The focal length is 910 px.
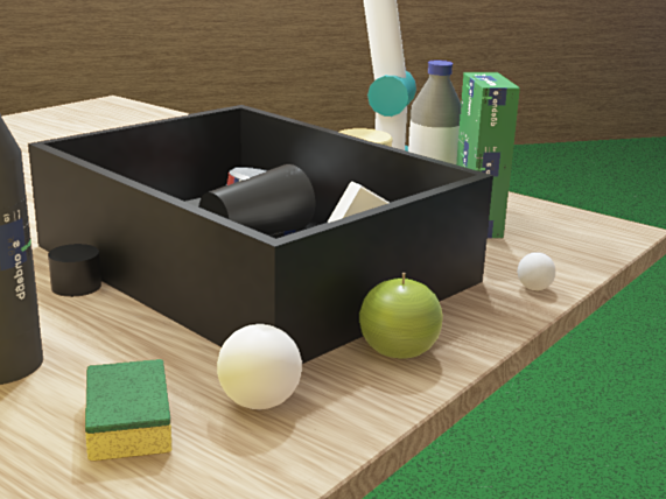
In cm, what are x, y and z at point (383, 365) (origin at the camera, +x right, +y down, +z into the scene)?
(4.4, 10.2, 79.9)

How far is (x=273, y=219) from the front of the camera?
3.147 ft

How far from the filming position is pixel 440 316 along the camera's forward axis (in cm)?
79.5

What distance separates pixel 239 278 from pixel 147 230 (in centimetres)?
13.5

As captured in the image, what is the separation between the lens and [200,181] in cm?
116.0

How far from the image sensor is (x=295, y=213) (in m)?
0.98

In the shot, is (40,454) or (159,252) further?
(159,252)

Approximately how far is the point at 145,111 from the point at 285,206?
2.515ft

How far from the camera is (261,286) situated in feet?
2.48

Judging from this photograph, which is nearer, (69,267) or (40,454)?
(40,454)

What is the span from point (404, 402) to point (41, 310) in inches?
14.69

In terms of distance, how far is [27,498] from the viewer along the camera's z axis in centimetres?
61.6

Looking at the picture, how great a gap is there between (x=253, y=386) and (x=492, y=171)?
489 mm

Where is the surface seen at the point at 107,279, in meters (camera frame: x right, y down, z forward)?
(-0.231, 0.031, 0.938)

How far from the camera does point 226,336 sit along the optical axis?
31.92 inches

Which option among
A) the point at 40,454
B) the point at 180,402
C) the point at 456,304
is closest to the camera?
the point at 40,454

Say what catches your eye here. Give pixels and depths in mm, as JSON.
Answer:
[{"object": "cup", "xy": [266, 201], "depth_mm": 949}, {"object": "cylinder", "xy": [75, 269], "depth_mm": 902}, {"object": "box", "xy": [489, 136], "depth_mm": 1048}]

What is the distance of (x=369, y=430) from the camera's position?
70.2 cm
